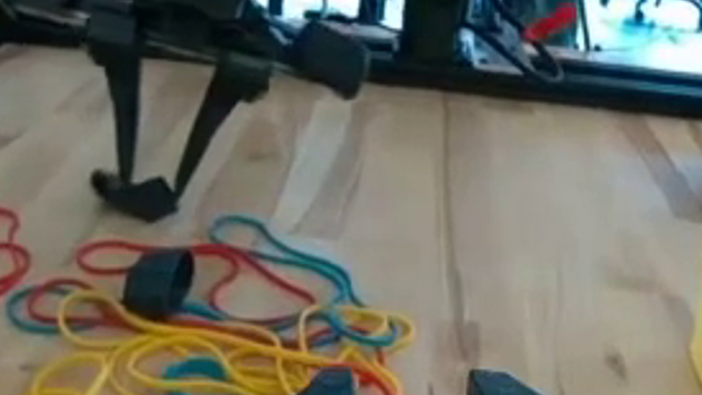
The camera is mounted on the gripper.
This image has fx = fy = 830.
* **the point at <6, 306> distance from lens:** 367 mm
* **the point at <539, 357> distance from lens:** 369 mm
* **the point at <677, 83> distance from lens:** 729 mm
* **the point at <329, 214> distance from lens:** 480 mm
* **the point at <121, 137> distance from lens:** 436 mm
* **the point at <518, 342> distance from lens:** 378 mm
